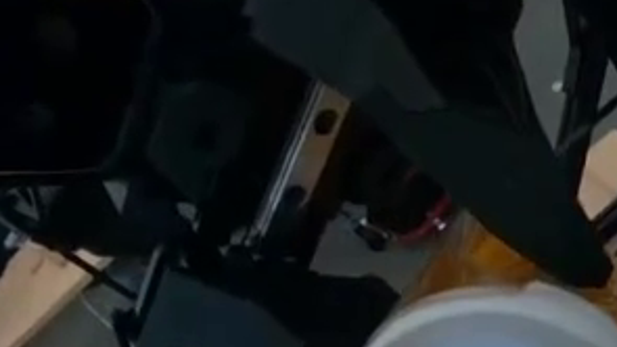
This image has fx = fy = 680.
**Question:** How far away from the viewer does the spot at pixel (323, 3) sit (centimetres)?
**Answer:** 13.0 cm.

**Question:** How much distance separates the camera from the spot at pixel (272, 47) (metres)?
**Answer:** 0.137 m.

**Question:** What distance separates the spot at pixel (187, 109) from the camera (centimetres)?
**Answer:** 16.8 cm.

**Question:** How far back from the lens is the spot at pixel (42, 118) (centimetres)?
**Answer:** 15.0 cm.

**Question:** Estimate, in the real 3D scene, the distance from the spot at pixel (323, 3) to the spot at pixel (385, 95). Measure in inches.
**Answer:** 0.8 in.

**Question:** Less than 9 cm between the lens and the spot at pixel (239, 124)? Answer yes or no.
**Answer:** No.

